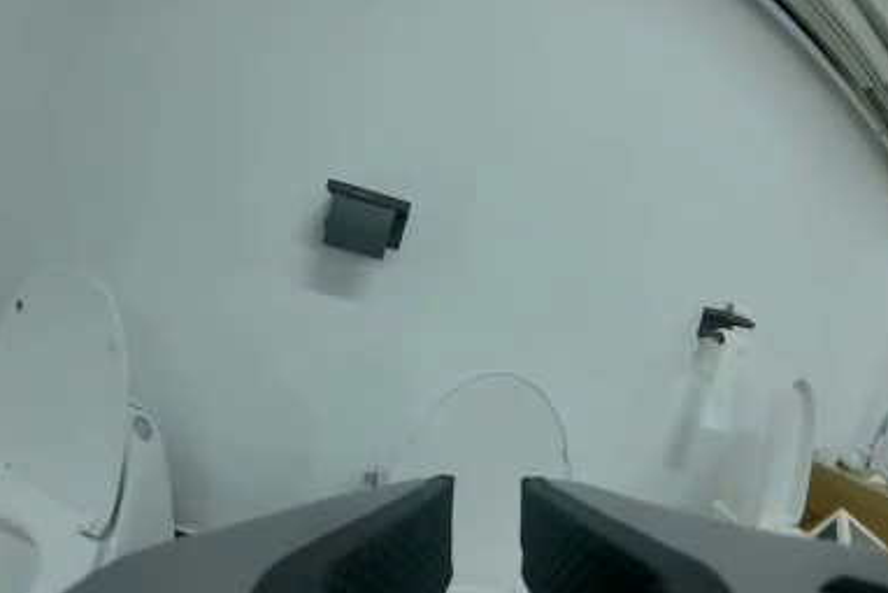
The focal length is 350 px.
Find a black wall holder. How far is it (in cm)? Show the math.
Position in the image: (366, 222)
Endpoints: (352, 252), (369, 192)
Span in pixels = √((369 - 352)² + (252 - 192)²) = 62 px
Real span ≈ 12.8 cm
Depth = focal length × real span / span in pixels = 350 × 12.8 / 62 = 72.3 cm
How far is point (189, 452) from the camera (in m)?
0.72
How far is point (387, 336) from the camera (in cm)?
81.2
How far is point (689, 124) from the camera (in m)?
0.96
